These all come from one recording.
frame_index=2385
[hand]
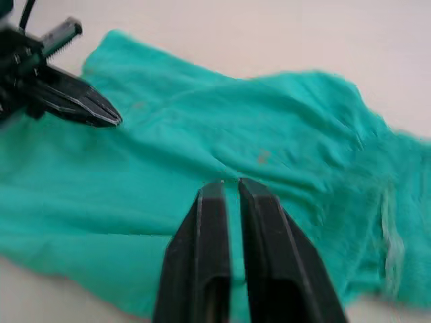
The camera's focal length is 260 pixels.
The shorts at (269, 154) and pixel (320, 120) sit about 0.06 metres from each other.
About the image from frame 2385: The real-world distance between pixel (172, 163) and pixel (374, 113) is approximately 0.17 metres.
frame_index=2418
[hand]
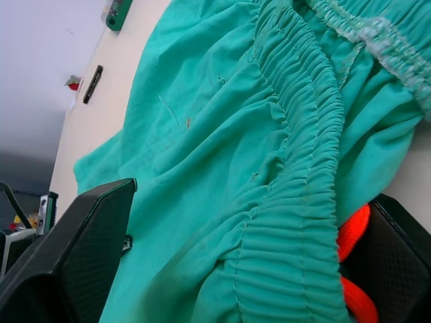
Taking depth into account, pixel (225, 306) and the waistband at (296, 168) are 0.04 metres apart.
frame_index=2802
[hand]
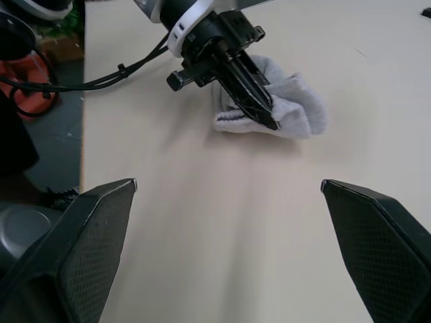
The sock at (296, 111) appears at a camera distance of 0.23 metres.
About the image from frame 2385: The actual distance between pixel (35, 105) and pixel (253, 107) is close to 0.18 metres.
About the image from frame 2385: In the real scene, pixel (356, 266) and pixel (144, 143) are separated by 0.18 metres, point to point.
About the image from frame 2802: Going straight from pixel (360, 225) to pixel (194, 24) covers 0.20 metres.
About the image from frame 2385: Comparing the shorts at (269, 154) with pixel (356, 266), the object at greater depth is the shorts at (269, 154).
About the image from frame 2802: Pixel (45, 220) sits 0.34 metres from the camera.
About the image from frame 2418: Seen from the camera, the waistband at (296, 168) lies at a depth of 0.08 metres.
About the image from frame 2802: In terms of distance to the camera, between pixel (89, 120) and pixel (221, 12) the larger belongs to pixel (89, 120).
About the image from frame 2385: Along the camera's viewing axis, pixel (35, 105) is 0.19 metres out.
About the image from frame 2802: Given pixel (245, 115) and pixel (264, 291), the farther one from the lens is pixel (245, 115).
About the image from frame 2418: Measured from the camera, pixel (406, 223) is 0.06 metres away.
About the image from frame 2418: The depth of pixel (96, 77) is 0.59 metres.
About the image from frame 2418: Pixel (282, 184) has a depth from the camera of 0.08 metres.
